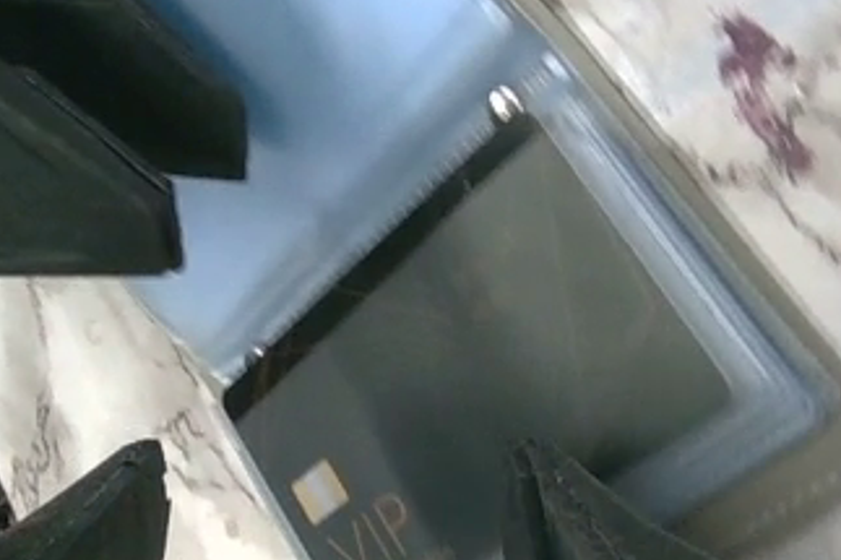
do i go right to grab the card holder at column 464, row 259? Format: JSON Answer: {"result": true}
I need the approach-axis distance from the fingertips to the card holder at column 464, row 259. In inches, please. Format: JSON Answer: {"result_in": 1.3}
